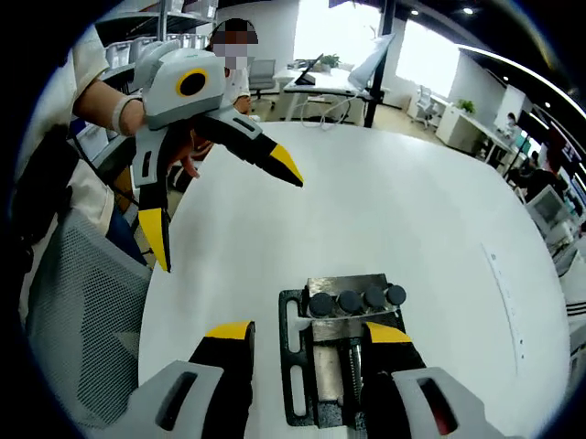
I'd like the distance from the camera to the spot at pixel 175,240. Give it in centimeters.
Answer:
24.1 centimeters
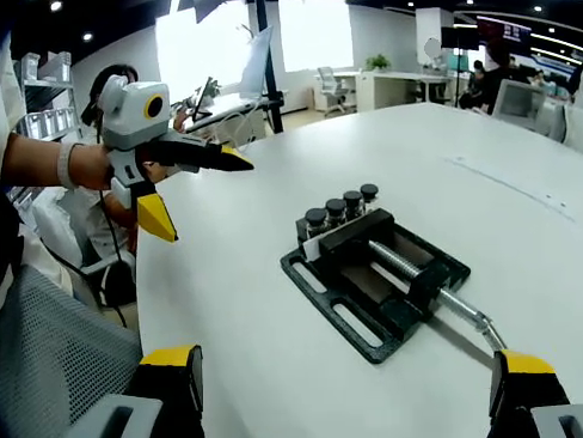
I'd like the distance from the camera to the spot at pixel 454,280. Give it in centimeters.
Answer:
19.0 centimeters
